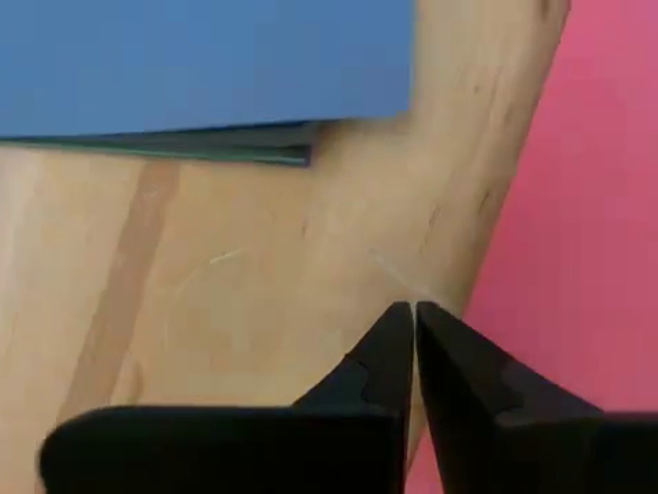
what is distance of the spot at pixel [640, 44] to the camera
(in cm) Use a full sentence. Looking through the camera, the spot at pixel [640, 44] is about 10.4 centimetres away.
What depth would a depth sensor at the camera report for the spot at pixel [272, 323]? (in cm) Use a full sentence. The estimated depth of the spot at pixel [272, 323] from the camera is 13.0 centimetres.
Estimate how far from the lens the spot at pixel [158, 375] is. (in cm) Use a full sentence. The distance between the lens and the spot at pixel [158, 375] is 13.8 centimetres.
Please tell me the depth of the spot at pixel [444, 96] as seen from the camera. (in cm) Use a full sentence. Looking through the camera, the spot at pixel [444, 96] is about 11.7 centimetres away.
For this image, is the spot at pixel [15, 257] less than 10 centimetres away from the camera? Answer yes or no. No.
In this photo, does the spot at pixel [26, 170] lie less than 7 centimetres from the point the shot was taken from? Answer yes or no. No.
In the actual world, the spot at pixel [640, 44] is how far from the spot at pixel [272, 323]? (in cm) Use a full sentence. In the real scene, the spot at pixel [640, 44] and the spot at pixel [272, 323] are separated by 12.2 centimetres, point to point.
